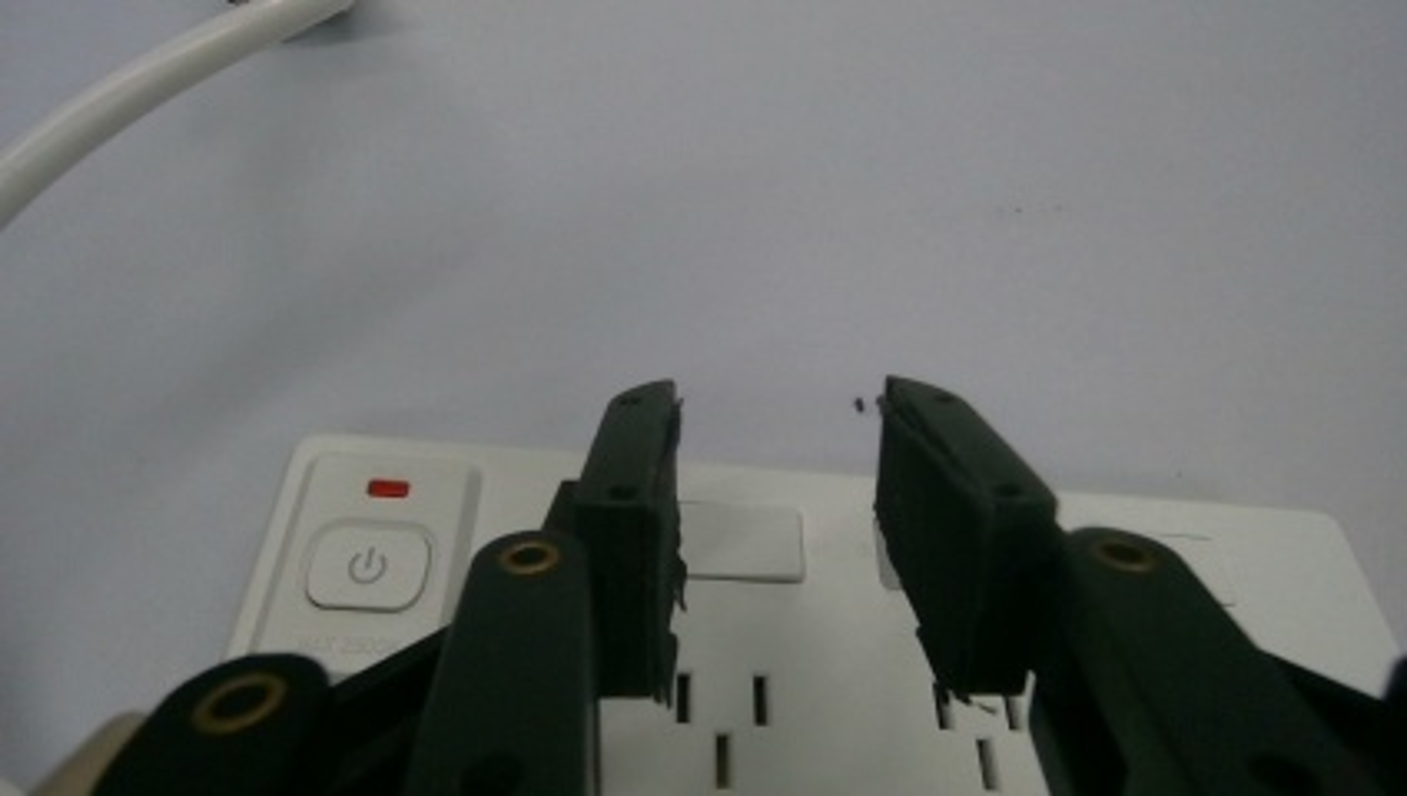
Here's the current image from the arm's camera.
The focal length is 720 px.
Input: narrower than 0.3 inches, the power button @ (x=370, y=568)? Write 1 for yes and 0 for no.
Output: 0
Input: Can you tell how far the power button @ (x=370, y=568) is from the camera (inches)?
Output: 5 inches.
